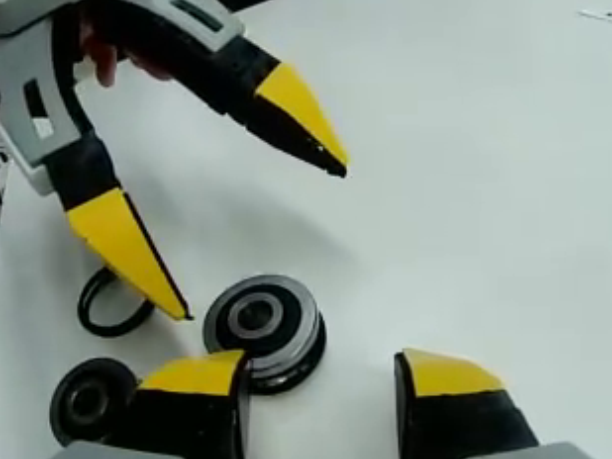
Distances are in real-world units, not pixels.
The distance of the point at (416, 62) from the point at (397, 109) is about three inches.
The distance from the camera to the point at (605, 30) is twelve inches.
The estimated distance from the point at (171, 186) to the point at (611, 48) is fifteen inches.
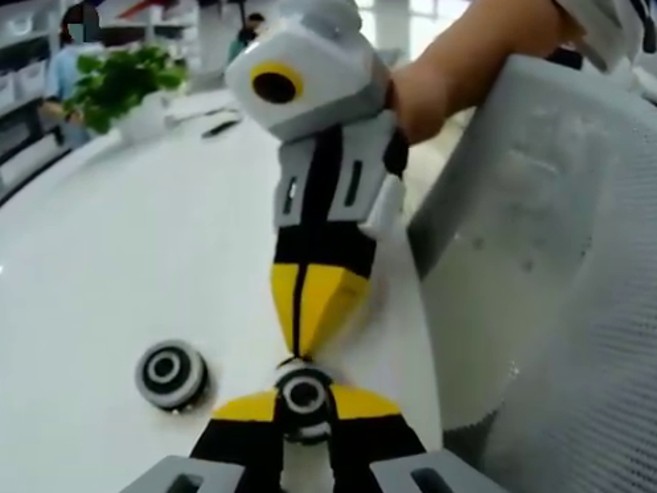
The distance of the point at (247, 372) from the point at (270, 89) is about six inches.
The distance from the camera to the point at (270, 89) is five inches.
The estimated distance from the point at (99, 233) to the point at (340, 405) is thirteen inches.
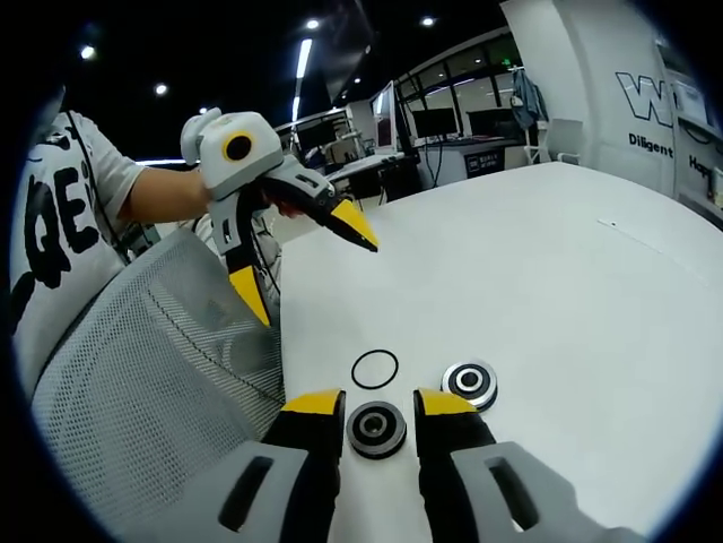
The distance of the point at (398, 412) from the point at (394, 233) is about fourteen inches.
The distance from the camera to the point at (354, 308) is twelve inches.
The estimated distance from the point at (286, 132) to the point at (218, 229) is one hundred ninety-eight inches.
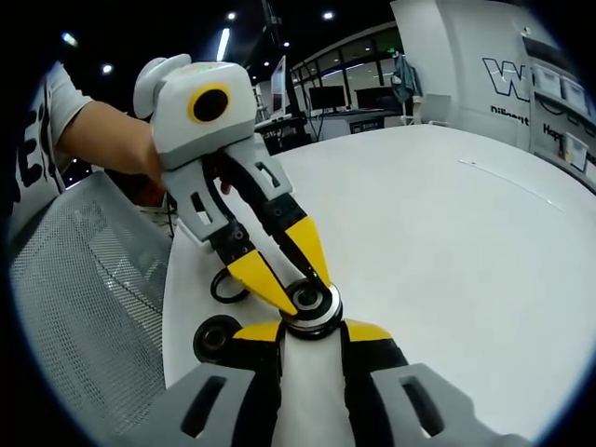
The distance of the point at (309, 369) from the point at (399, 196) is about nine inches.
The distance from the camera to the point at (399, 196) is ten inches.
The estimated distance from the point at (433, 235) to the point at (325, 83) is one hundred eighty-four inches.
